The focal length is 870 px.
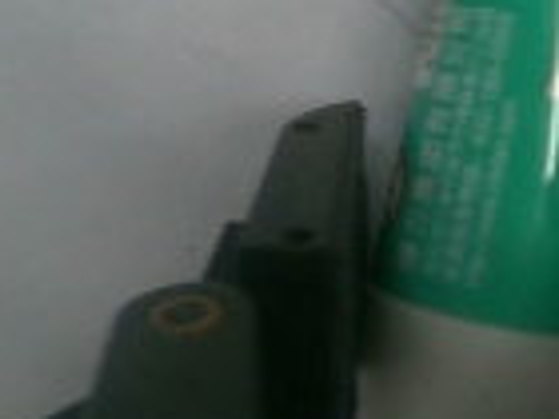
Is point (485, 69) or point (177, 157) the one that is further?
point (177, 157)

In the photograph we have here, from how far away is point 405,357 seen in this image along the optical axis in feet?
0.273

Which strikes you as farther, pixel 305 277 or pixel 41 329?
pixel 41 329

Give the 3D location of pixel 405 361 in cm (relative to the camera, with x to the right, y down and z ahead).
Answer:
(1.2, 1.4, 8.3)

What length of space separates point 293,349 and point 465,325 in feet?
0.056

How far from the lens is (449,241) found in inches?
3.17

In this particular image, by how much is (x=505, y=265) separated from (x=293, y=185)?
21mm

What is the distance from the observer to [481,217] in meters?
0.079

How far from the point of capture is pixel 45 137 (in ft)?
0.402

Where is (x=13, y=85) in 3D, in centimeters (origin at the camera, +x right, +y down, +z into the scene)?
(-3.5, -1.7, 12.2)

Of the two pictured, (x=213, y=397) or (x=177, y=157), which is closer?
(x=213, y=397)

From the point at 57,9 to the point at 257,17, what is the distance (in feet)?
0.088

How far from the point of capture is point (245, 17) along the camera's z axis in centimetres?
11.7

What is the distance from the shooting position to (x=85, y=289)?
0.124 metres

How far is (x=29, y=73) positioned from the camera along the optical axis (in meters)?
0.122

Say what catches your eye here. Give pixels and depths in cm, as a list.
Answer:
- green tube [529, 141]: 7.7 cm

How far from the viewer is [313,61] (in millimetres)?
116
